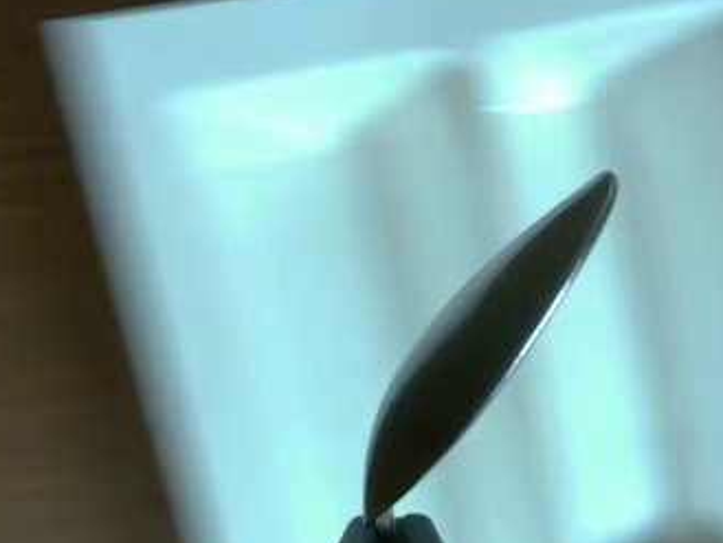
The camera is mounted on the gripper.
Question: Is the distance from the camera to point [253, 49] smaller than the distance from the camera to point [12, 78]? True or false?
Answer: True.

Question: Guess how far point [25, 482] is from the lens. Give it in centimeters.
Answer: 20.9 cm.

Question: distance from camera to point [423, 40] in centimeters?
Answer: 18.3 cm.

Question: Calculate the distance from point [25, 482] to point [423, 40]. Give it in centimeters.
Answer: 16.7 cm.

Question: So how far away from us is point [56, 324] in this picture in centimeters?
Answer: 21.1 cm.

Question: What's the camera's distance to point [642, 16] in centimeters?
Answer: 19.3 cm.

